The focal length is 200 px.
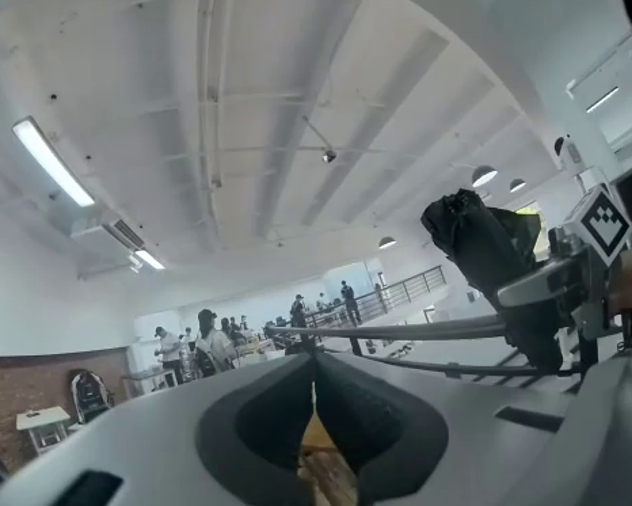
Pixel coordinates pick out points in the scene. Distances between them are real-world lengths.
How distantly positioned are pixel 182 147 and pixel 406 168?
4343 mm

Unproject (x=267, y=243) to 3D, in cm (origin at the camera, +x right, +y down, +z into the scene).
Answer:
(-134.0, -26.7, 559.7)

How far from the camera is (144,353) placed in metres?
3.805

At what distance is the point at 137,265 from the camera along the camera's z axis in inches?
112.67

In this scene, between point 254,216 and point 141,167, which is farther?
point 254,216

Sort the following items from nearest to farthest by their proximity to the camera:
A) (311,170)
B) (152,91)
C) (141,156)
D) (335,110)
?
(152,91) < (141,156) < (335,110) < (311,170)

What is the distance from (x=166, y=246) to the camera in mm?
3896

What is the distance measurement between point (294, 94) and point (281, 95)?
0.164 meters

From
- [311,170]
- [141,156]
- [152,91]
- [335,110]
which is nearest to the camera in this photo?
[152,91]

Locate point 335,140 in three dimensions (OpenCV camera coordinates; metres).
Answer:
(0.325, -1.829, 3.077)

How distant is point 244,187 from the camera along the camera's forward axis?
3409 millimetres

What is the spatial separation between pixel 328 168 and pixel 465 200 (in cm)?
395.1

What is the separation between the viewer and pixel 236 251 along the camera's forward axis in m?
5.307

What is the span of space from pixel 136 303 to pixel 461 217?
6.155 metres

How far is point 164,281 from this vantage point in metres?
4.465

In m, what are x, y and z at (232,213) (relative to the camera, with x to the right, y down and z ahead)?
(-1.737, -0.828, 4.045)

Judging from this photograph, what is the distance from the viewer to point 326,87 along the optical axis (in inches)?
80.68

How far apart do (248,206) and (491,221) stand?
426.6 cm

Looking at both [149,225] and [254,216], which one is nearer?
[149,225]

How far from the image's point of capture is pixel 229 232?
15.751ft

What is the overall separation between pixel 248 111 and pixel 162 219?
94.97 inches

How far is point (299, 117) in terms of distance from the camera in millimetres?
2379
